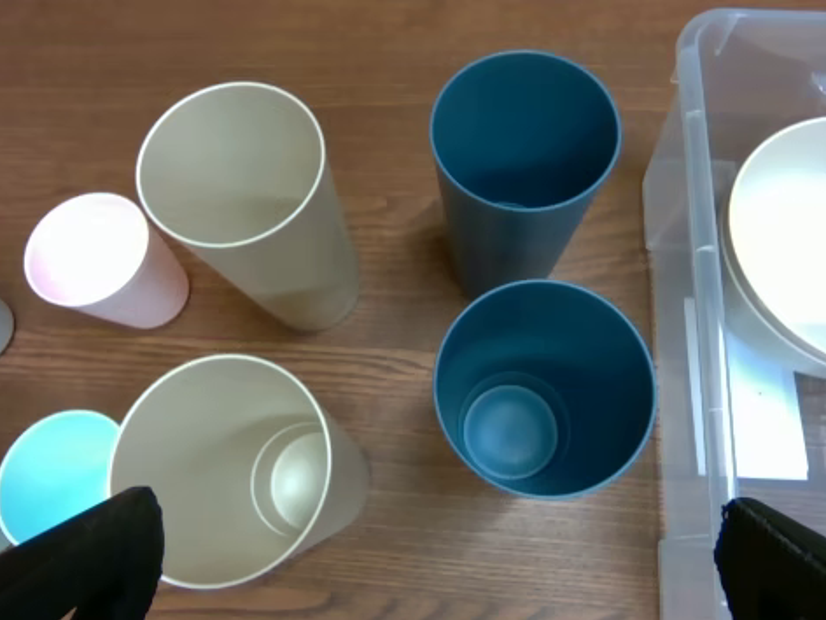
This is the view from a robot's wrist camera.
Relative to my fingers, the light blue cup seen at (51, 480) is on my left.
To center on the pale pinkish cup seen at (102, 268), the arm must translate left.
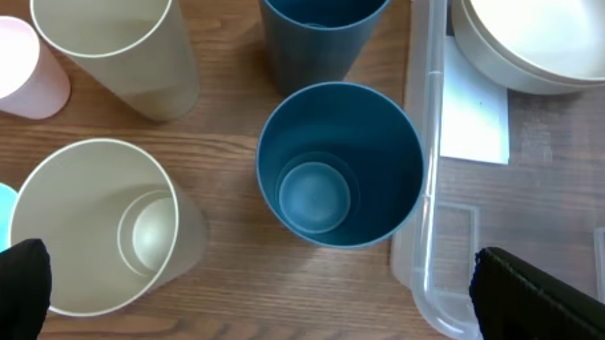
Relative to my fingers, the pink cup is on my left.
